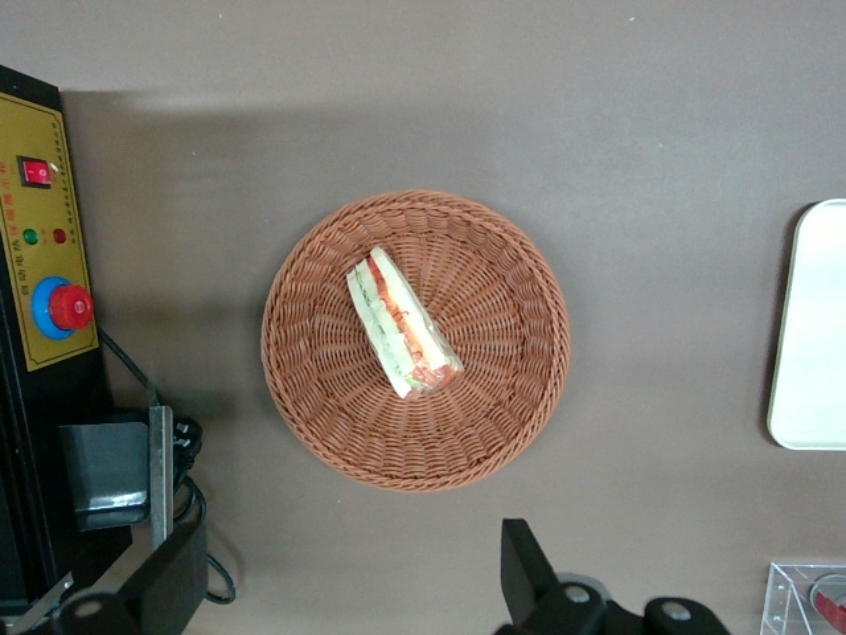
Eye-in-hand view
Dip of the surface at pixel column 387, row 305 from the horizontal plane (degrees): 33 deg
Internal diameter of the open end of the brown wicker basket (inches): 10.6 inches
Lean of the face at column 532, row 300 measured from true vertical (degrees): 43 deg
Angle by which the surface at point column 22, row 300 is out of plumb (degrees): 3 deg
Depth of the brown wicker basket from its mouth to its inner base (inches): 1.6 inches
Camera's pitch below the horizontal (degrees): 82 deg
